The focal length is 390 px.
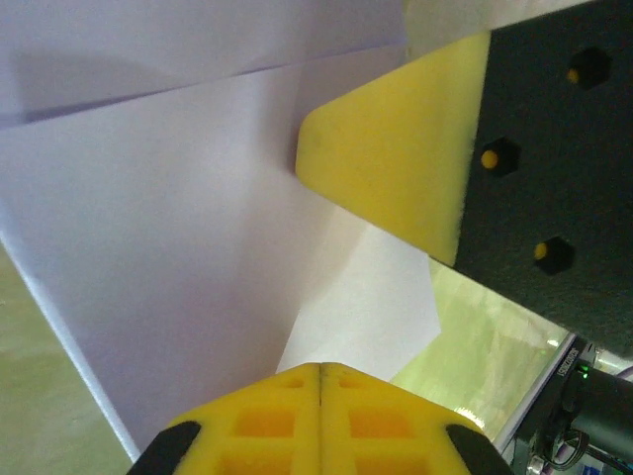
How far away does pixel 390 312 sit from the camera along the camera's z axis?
0.418 ft

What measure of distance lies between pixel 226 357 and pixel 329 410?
0.092 feet

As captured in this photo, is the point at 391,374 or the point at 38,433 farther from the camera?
the point at 391,374

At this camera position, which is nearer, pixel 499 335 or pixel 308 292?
pixel 308 292

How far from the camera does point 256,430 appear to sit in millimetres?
72

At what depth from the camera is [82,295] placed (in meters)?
0.062

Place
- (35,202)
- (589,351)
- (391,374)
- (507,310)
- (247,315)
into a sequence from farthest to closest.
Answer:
(589,351) > (507,310) > (391,374) > (247,315) > (35,202)

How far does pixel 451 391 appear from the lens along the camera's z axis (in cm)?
18.0

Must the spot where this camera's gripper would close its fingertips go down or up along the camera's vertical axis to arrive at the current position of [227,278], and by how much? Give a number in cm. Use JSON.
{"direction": "up", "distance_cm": 2.1}

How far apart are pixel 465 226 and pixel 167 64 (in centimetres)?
5.5

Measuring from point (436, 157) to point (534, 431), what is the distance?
30.9cm

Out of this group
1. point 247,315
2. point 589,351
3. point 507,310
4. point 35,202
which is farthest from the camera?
point 589,351

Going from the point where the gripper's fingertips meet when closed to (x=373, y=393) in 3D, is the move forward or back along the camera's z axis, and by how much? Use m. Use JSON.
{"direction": "back", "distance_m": 0.021}

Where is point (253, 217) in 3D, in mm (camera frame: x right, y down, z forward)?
(-13, -4, 82)

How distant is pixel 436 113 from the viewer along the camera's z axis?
60 mm

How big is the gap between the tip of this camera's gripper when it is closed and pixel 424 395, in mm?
86

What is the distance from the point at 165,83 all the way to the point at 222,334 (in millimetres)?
50

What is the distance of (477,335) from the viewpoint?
0.187 metres

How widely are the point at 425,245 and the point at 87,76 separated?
57 millimetres

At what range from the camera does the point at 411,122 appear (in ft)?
0.208

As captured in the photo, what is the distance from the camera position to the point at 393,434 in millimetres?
72

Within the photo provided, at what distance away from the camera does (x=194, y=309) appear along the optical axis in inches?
3.02

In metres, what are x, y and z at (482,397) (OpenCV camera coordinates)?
(0.092, 0.088, 0.213)

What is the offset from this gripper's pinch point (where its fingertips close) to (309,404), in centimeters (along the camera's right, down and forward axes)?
(-0.2, 0.1, -2.5)

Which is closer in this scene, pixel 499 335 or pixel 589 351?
pixel 499 335

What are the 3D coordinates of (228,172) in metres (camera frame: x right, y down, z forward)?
(-0.017, -0.013, 0.076)

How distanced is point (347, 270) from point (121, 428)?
0.063m
